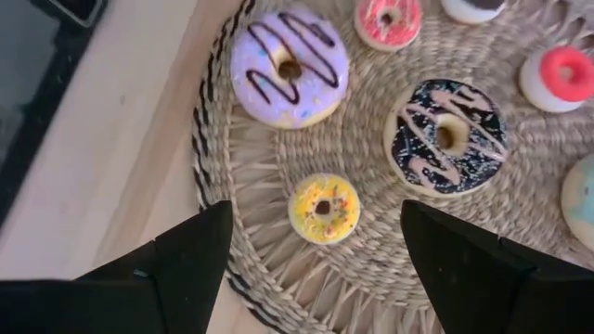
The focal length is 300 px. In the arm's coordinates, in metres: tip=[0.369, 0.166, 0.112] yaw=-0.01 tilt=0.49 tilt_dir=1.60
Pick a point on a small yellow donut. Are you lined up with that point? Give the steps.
Small yellow donut: pixel (323, 209)
Where the gripper would land: (314, 211)
Error right in the image ≈ 0.007 m
Error up in the image ≈ 0.001 m
Image right, in the arm's axes = (cos(yaw), sin(yaw)) = (cos(-0.01), sin(-0.01)) = (1.000, -0.010)
Image up, in the arm's axes = (-sin(yaw), cos(yaw)) = (0.010, 1.000)
Move = error right × image right + error up × image up = 0.007 × (1.000, -0.010) + 0.001 × (0.010, 1.000) = (0.007, 0.001) m
New position = tip + move = (0.369, 0.166) + (0.007, 0.001) = (0.376, 0.167) m
Length of the move = √(0.007² + 0.001²) = 0.007 m
Lined up (within 0.02 m)? 0.007 < 0.02, so yes
